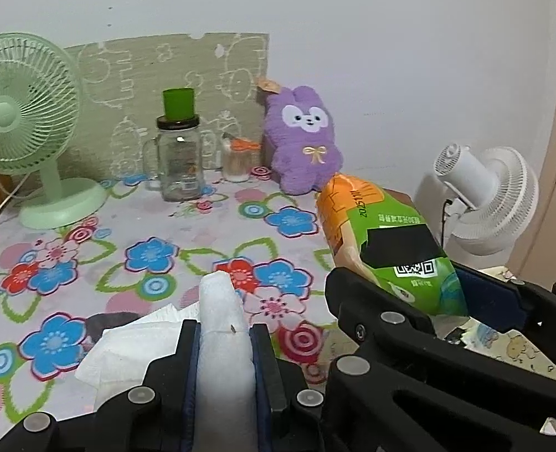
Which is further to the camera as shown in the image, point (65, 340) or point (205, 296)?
point (65, 340)

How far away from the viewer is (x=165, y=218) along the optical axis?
0.511 m

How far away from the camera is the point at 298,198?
60.0 cm

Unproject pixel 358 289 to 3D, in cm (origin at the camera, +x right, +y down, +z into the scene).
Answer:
(2.8, 2.1, 11.3)

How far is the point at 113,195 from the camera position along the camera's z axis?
57.5 centimetres

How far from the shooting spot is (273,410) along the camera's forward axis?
67 mm

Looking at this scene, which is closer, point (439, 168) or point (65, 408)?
point (65, 408)

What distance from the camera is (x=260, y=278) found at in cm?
40.7

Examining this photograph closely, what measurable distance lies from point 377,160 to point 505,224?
347mm

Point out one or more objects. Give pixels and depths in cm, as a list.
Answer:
- white soft roll (221,338): 10.3 cm
- desk (85,255): 41.6 cm

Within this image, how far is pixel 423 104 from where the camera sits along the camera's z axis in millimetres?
766

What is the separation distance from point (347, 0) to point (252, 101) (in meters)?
0.309

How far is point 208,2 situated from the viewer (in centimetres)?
53.0

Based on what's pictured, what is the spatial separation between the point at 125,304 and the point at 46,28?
21.13 inches

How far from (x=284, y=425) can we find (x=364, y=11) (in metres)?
0.768

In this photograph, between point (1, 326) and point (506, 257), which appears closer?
point (1, 326)

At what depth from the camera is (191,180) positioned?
21.56 inches

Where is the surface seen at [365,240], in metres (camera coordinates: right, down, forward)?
(0.034, 0.005, 0.128)
